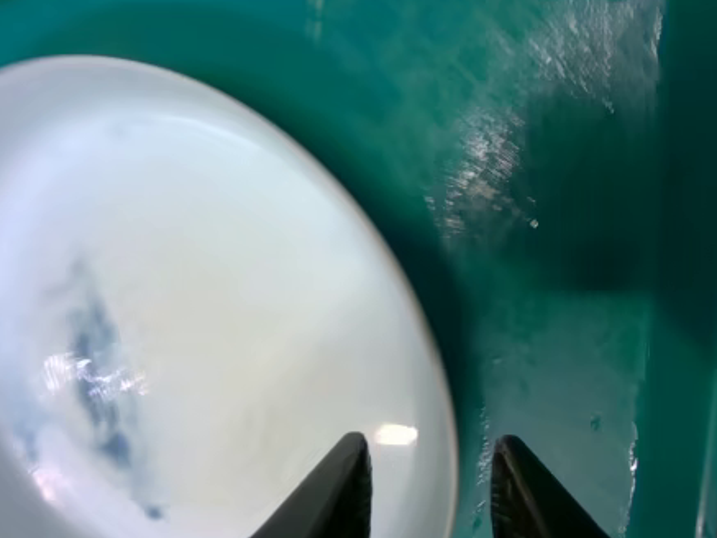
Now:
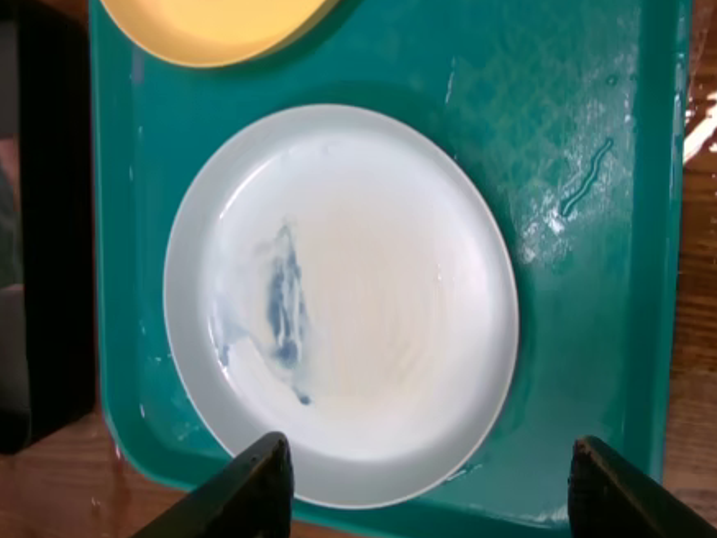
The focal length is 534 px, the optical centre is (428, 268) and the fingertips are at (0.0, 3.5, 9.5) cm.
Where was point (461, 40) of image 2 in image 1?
out of view
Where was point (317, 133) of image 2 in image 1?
[95, 103]
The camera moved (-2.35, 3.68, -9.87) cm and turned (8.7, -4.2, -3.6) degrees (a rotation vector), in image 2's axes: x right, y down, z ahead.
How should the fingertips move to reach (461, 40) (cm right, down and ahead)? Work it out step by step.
Same point in image 1: out of view, so can't triangulate
Depth ≈ 23.1 cm
Right of the camera = (x - centre x) · depth / focal length = (461 - 428) · 23.1 / 534 = 1.4 cm
Down from the camera = (y - centre y) · depth / focal length = (40 - 268) · 23.1 / 534 = -9.9 cm
From the fingertips = (right, down, depth) - fingertips = (1.4, -9.9, 23.1) - (0.0, 3.5, 9.5) = (1.4, -13.4, 13.6) cm
Would closing now pinch that exact spot? no
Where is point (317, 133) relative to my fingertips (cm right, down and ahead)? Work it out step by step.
Same point in image 1: (95, 103)
Lens distortion: small
Without the rotation = (95, 103) rotated by (-8.7, 4.2, 3.6) degrees = (165, 176)
Disparity in x = 165 - 317 = -152 px
Pixels from centre = 165 - 428 = -263 px
Depth = (focal length · move right - pixels from centre · move ahead) / disparity = (534 · (-2.35) - (-263) · (-9.87)) / (-152) = (-1254.9 - 2595.81) / (-152) = -3850.71 / (-152) = 25.3 cm
Right of the camera = (x - centre x) · depth / focal length = (317 - 428) · 25.3 / 534 = -5.3 cm
Down from the camera = (y - centre y) · depth / focal length = (133 - 268) · 25.3 / 534 = -6.4 cm
From the fingertips = (right, down, depth) - fingertips = (-5.3, -6.4, 25.3) - (0.0, 3.5, 9.5) = (-5.3, -9.9, 15.8) cm
Would closing now pinch that exact spot? no
